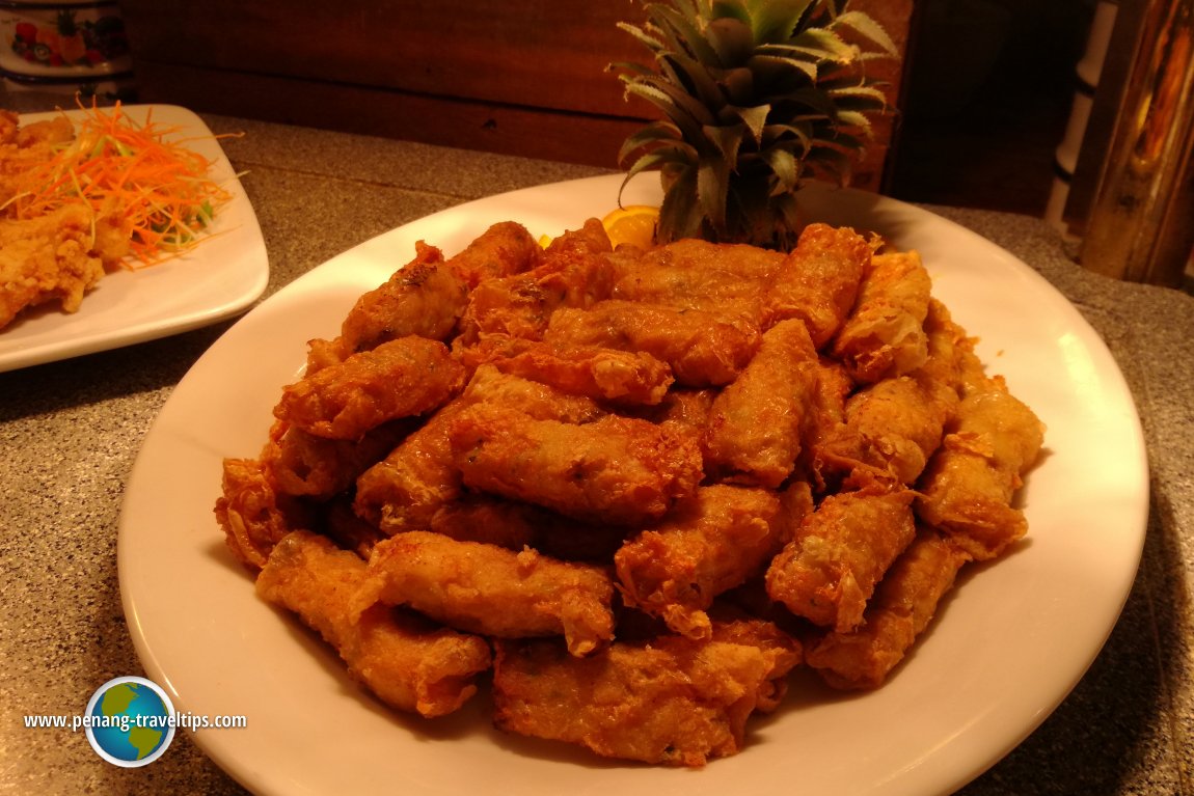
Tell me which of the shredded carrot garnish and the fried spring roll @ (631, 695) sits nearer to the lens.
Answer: the fried spring roll
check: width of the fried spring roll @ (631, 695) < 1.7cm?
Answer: No.
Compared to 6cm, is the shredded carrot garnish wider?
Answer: Yes.
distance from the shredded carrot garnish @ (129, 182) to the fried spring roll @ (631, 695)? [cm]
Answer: Best guess: 40.0cm.
